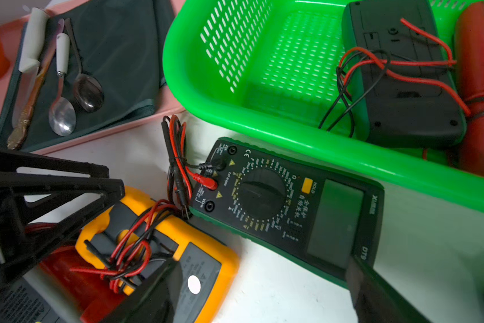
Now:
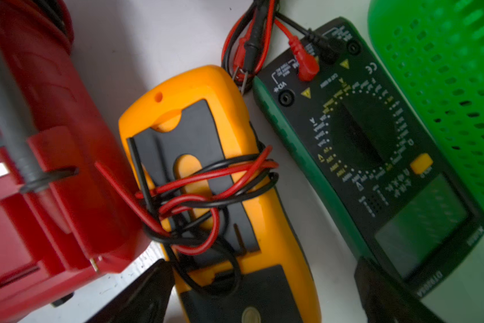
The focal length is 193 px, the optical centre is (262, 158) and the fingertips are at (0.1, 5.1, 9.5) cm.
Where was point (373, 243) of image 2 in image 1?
[308, 258]
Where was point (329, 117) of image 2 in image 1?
[238, 199]
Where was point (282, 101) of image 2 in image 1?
[208, 209]
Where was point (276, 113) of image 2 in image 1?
[208, 218]
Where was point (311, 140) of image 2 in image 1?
[235, 220]
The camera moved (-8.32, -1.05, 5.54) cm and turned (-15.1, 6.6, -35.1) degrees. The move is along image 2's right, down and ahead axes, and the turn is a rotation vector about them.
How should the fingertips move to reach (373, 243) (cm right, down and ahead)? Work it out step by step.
In image 1: (308, 258)
Lens distortion: small
With the camera's turn undone = (308, 258) rotated by (15.1, -6.6, 35.1) degrees = (238, 203)
Disparity in x = 238 - 373 = -135 px
Pixels from centre = 238 - 262 = -24 px
Depth = (focal length · move right - pixels from centre · move ahead) / disparity = (193 · (-8.32) - (-24) · 5.54) / (-135) = (-1605.76 - (-132.96)) / (-135) = -1472.8 / (-135) = 10.9 cm
Right of the camera ≈ 6.3 cm
Down from the camera ≈ 4.5 cm
From the fingertips = (right, down, depth) - fingertips = (6.3, 4.5, 10.9) - (0.1, 5.1, 9.5) = (6.2, -0.6, 1.4) cm
Between the fingers? no
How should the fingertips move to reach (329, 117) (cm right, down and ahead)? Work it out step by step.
In image 1: (238, 199)
Lens distortion: small
With the camera's turn undone = (238, 199) rotated by (15.1, -6.6, 35.1) degrees = (212, 123)
Disparity in x = 212 - 329 = -117 px
Pixels from centre = 212 - 262 = -50 px
Depth = (focal length · move right - pixels from centre · move ahead) / disparity = (193 · (-8.32) - (-50) · 5.54) / (-117) = (-1605.76 - (-277)) / (-117) = -1328.76 / (-117) = 11.4 cm
Right of the camera = (x - centre x) · depth / focal length = (329 - 262) · 11.4 / 193 = 4.0 cm
Down from the camera = (y - centre y) · depth / focal length = (117 - 158) · 11.4 / 193 = -2.4 cm
From the fingertips = (right, down, depth) - fingertips = (4.0, -2.4, 11.4) - (0.1, 5.1, 9.5) = (3.9, -7.5, 1.9) cm
Between the fingers? no
